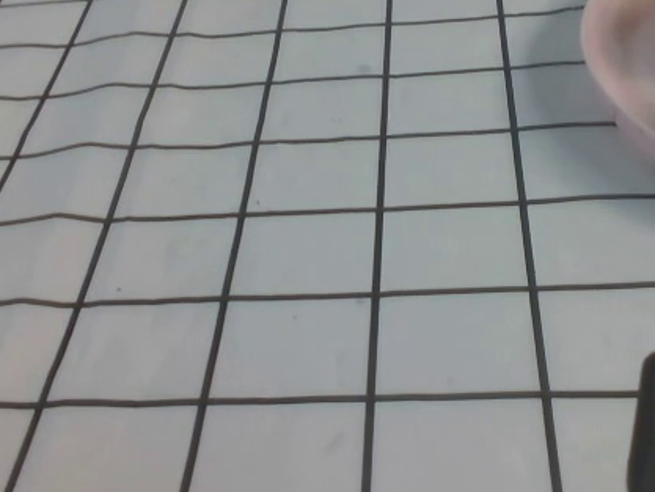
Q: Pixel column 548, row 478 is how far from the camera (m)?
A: 0.246 meters
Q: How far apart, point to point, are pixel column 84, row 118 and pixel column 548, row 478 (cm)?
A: 24.5 centimeters
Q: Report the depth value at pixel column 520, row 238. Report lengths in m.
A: 0.310 meters
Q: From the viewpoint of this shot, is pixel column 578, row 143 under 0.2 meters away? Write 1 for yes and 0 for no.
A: 0
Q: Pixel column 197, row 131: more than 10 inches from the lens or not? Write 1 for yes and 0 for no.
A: 1
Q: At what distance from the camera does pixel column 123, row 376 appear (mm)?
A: 292 millimeters
